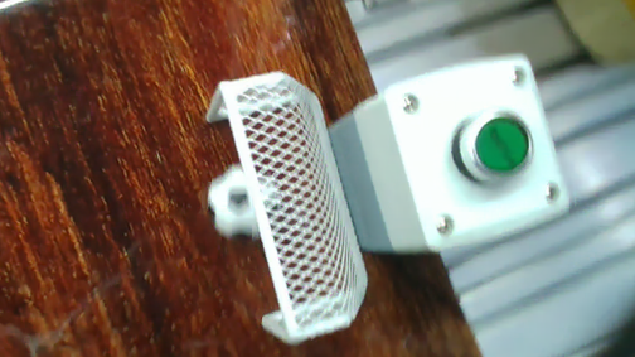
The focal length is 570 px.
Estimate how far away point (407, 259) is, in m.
0.308
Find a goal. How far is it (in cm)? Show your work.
Position in the image: (291, 207)
Opposite edges: (270, 74), (321, 335)
Span in the image = √((321 − 270)² + (335 − 74)²) = 266 px
Real span ≈ 11.0 cm
Distance from the camera = focal length × real span / span in the image = 570 × 11.0 / 266 = 23.6 cm
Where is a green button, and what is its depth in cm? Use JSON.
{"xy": [495, 143], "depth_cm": 22.6}
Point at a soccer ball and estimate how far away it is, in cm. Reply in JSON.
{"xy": [234, 206], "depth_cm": 29.2}
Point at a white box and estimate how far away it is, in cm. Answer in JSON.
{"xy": [454, 150], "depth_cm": 23.2}
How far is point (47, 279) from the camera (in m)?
0.276
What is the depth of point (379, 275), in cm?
30.6
